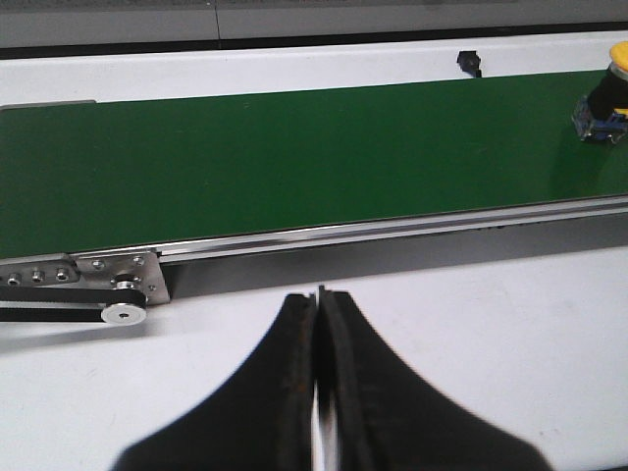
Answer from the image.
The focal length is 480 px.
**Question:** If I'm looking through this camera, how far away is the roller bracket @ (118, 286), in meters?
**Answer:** I'd say 0.320 meters.

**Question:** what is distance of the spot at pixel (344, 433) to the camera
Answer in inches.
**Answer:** 2.7 inches.

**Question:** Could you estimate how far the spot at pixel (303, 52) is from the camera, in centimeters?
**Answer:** Depth: 58.1 centimeters.

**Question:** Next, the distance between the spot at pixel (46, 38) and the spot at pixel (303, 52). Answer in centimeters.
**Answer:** About 29.0 centimeters.

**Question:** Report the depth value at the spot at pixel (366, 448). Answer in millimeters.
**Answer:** 62 millimeters or so.

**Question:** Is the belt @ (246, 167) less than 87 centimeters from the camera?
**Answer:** yes

